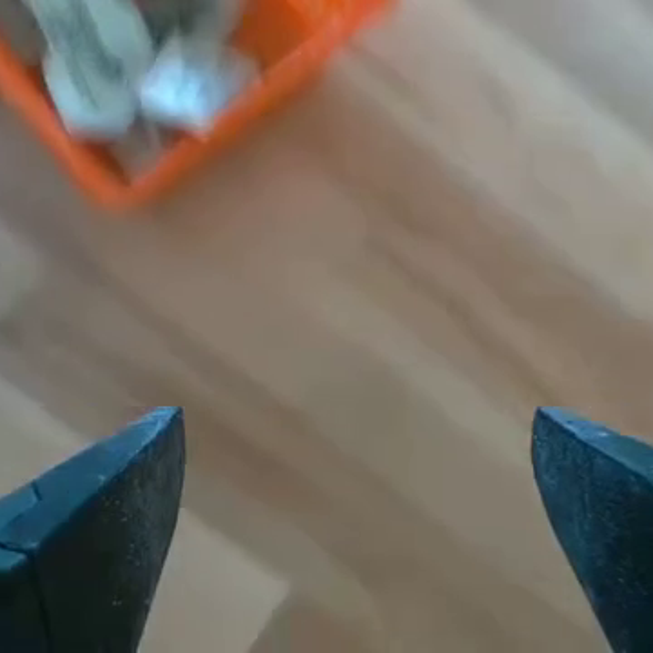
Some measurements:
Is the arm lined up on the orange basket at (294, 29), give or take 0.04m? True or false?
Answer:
false
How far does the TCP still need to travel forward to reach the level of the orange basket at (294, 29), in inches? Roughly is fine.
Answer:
~6in
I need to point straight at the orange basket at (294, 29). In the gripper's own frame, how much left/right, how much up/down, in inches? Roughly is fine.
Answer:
left 1in, up 3in
